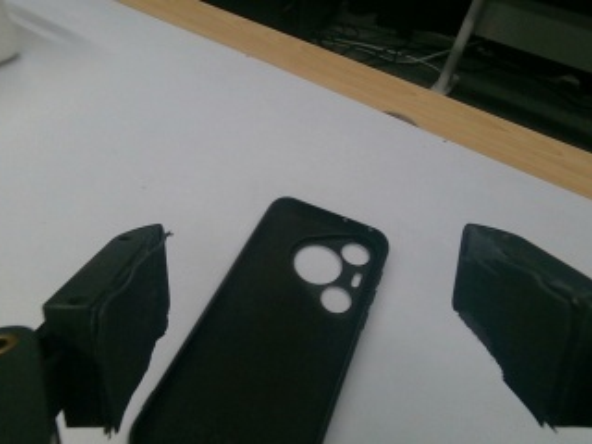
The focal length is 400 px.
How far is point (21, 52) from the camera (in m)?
0.362
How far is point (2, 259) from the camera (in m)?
0.227
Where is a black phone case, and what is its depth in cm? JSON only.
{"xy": [250, 383], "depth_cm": 19.3}
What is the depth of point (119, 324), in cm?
7.1
